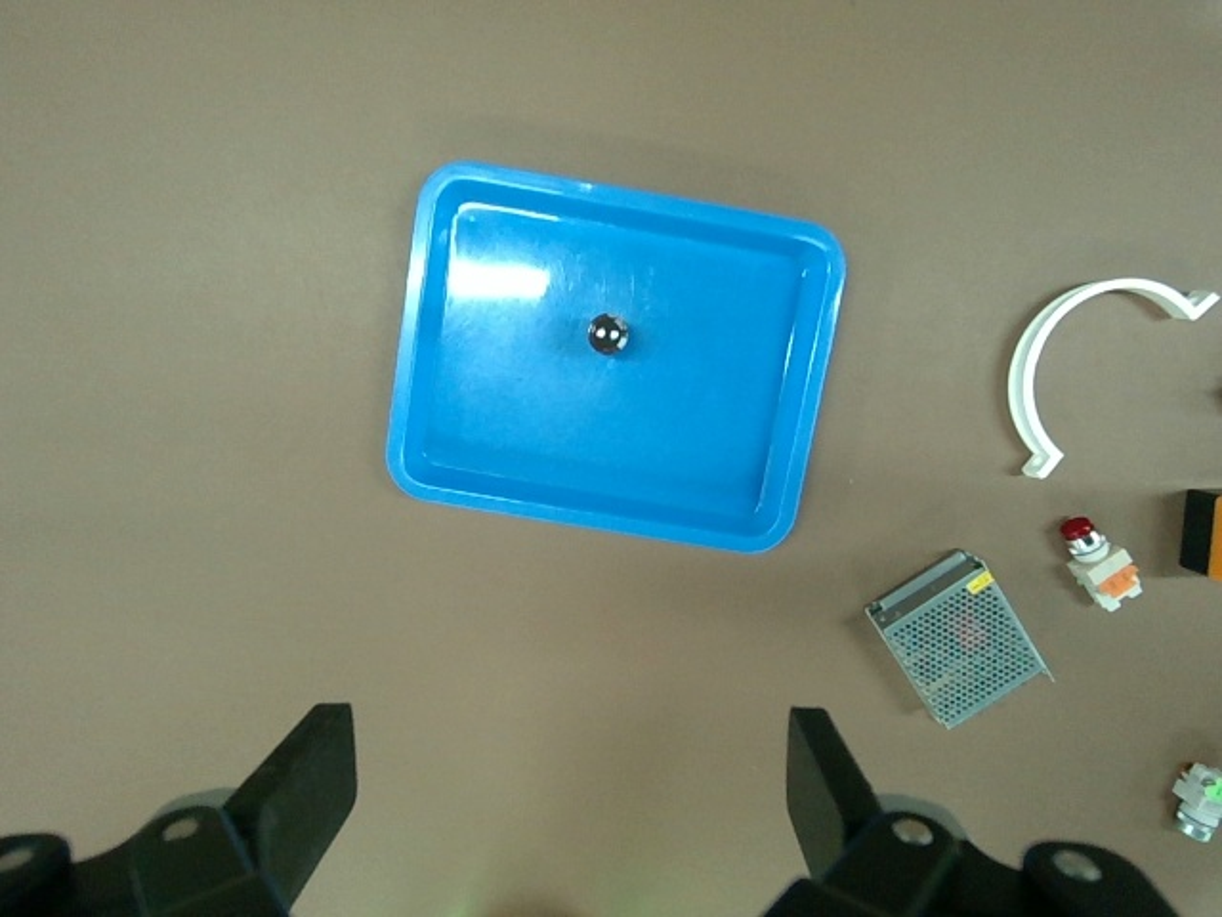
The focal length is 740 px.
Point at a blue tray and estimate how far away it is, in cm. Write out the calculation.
Location: (676, 434)
Edges: (404, 323), (820, 394)
Apparent size = √((820 − 404)² + (394 − 323)²) = 422 px
Physical size ≈ 33.1 cm
Depth = focal length × physical size / apparent size = 740 × 33.1 / 422 = 58.0 cm
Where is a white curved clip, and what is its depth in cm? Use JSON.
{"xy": [1190, 306], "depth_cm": 58.9}
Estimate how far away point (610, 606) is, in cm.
64.2
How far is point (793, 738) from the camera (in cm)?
14.6
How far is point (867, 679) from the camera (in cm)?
65.8
